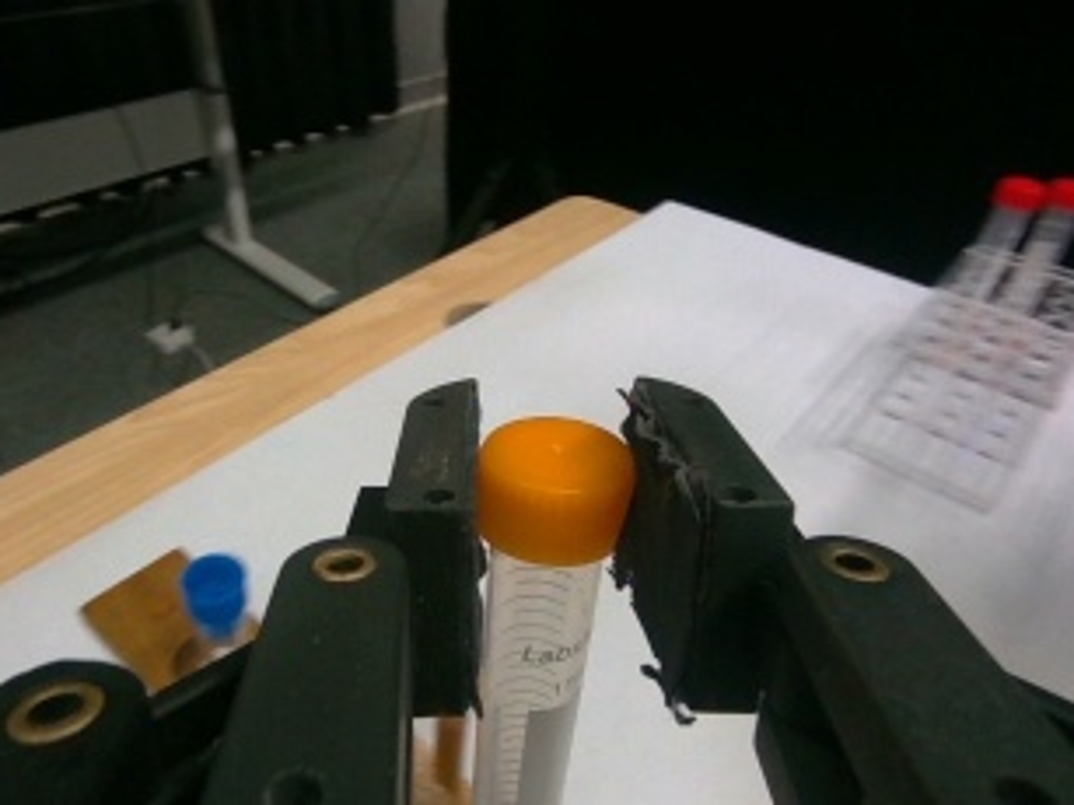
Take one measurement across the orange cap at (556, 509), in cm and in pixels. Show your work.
Actual size ≈ 1.8 cm
Opposite edges: (556, 418), (556, 565)
Size in the image = 565 - 418 = 147 px
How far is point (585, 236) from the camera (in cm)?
67.7
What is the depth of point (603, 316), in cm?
53.6
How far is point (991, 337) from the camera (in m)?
0.398
